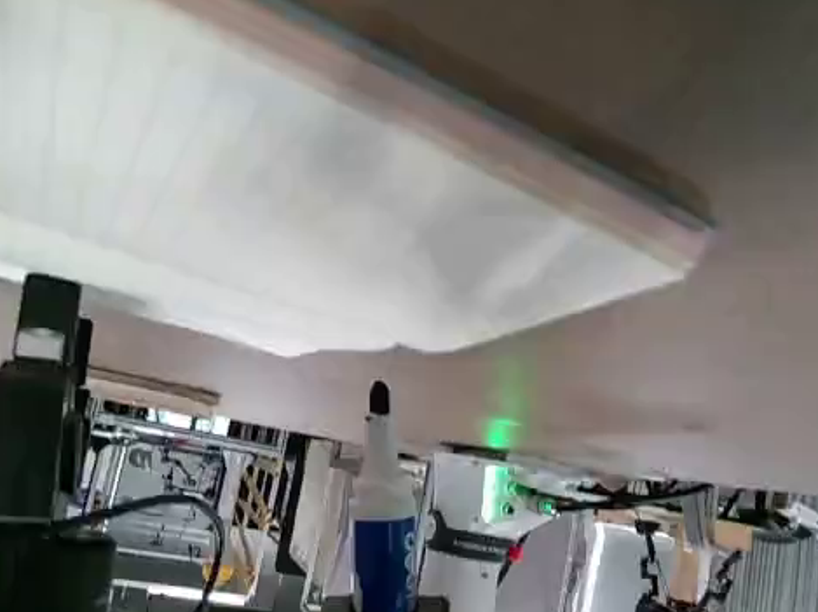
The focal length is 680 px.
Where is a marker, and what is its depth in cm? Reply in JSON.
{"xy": [384, 510], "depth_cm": 14.1}
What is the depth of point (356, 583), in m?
0.14
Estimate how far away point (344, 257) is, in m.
0.18
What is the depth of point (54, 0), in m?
0.10
